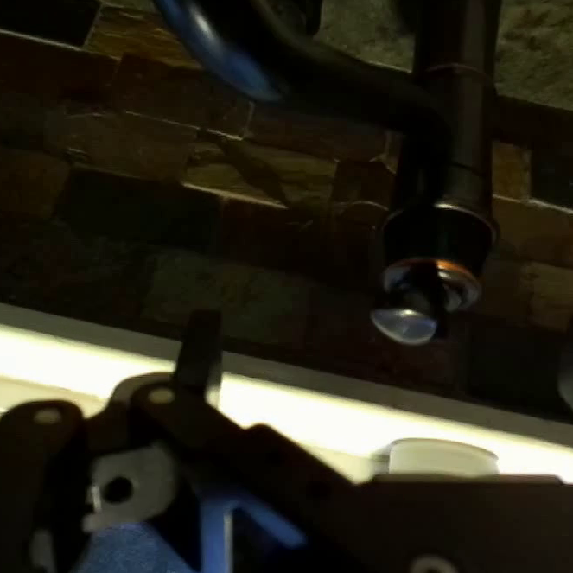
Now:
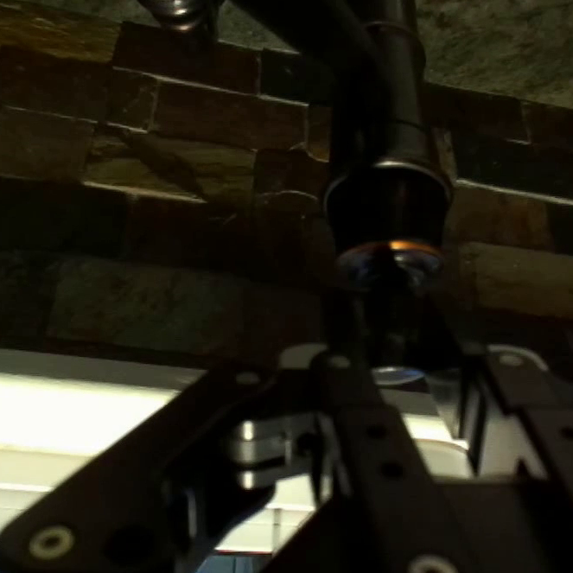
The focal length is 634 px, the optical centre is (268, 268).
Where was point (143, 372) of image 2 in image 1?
hidden
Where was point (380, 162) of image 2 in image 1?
[433, 204]
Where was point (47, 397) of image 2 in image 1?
[139, 369]
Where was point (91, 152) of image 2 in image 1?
[192, 156]
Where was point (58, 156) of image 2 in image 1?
[163, 159]
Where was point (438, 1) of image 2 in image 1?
[529, 26]
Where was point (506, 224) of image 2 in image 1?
[572, 247]
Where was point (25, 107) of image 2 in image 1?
[140, 112]
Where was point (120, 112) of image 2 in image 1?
[220, 120]
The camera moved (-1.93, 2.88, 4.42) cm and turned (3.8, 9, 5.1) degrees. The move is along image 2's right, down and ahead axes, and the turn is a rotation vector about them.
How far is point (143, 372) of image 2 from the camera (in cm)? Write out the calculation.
Same point in image 1: hidden, so can't triangulate
Estimated depth ≈ 29.4 cm
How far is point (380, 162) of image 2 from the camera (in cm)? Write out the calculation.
Same point in image 1: (433, 204)
Lens distortion: small
Corrected for the turn = (433, 204) rotated by (-3.8, -9, -5.1) degrees = (325, 238)
Disparity in y = 238 - 162 = 76 px
Pixels from centre = 238 - 268 = -30 px
Depth = (focal length × move down - pixels from centre × move ahead) / disparity = (634 × 2.88 - (-30) × 4.42) / 76 = (1825.92 - (-132.6)) / 76 = 1958.52 / 76 = 25.8 cm
